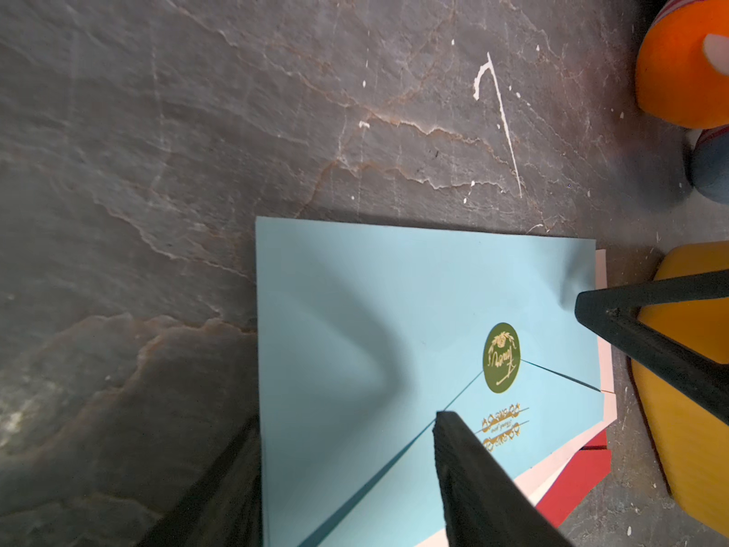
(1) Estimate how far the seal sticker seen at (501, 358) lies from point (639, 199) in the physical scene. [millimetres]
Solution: approximately 206 mm
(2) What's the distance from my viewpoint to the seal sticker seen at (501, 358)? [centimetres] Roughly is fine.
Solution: approximately 15 cm
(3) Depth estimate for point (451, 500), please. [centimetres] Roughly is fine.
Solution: approximately 9 cm
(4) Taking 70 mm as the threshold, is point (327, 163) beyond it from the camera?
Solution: yes
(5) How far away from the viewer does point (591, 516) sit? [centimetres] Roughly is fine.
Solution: approximately 22 cm
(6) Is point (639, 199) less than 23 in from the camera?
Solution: yes
